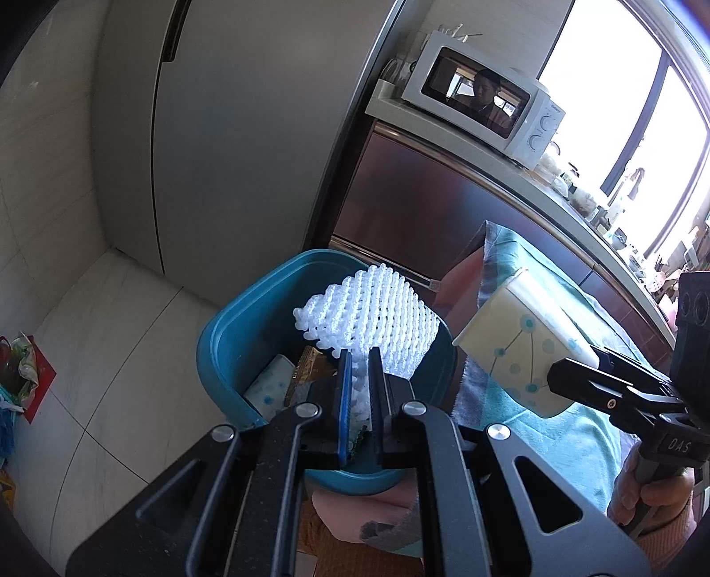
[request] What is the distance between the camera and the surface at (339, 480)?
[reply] Close to 14.4 centimeters.
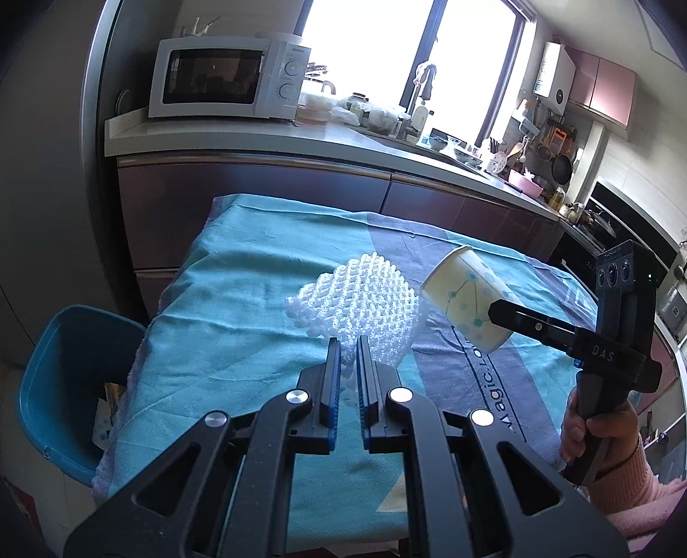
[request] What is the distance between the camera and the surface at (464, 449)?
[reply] Close to 6.1 centimeters.
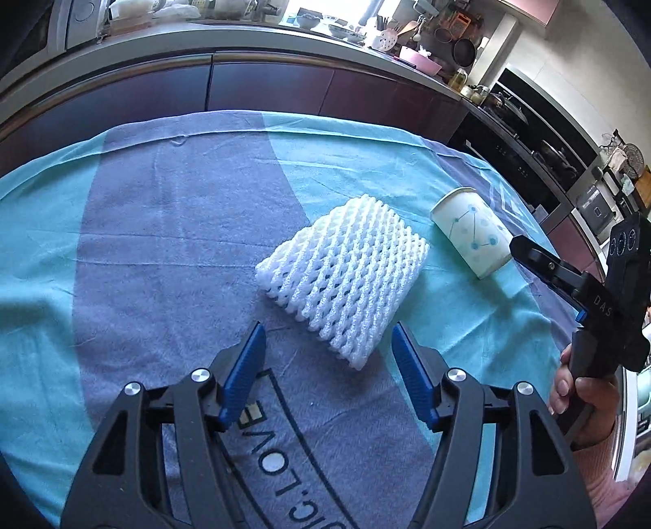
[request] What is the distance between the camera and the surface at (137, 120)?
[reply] Close to 31.2 centimeters.
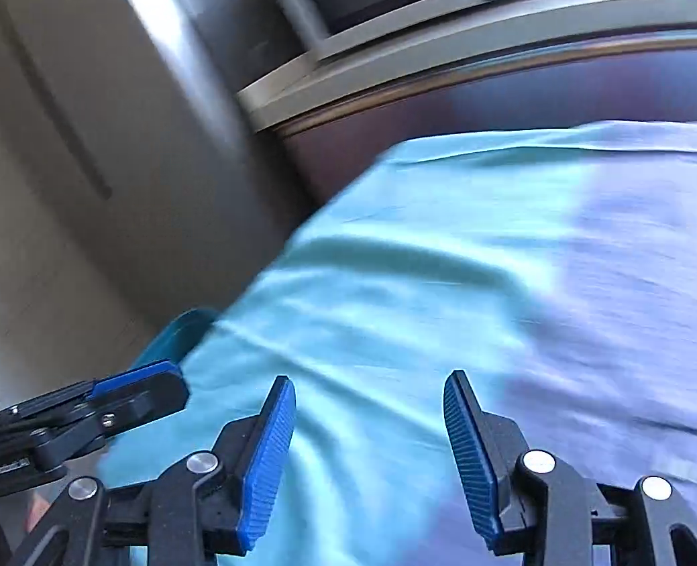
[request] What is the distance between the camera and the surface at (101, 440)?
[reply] Close to 13.7 centimeters.
